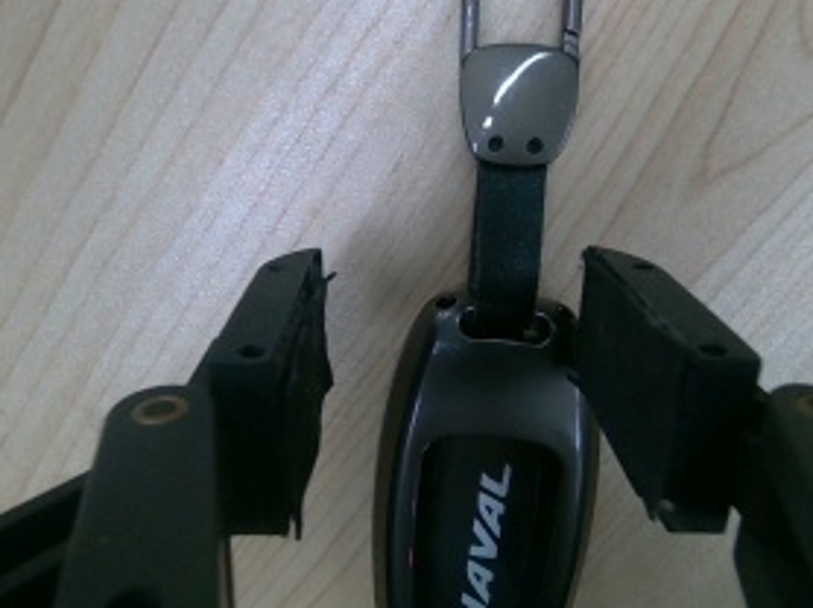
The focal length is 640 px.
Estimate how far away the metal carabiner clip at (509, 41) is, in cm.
11.2
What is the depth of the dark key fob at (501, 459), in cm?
11.4
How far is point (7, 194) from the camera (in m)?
0.130
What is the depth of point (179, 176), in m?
0.127
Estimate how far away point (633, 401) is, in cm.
8.0
